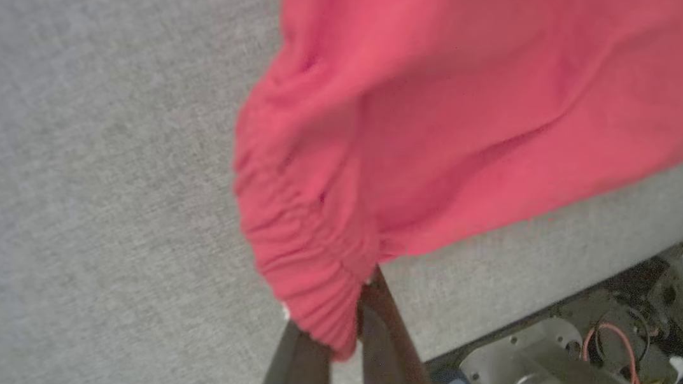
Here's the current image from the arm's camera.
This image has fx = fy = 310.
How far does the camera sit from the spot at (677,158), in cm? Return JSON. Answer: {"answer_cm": 11.1}
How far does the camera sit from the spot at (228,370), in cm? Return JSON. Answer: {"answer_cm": 11.1}
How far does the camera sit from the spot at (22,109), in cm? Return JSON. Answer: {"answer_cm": 8.7}
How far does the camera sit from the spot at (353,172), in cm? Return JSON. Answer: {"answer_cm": 8.8}
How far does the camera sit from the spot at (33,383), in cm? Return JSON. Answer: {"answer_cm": 9.8}
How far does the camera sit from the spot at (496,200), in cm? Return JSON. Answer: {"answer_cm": 10.2}
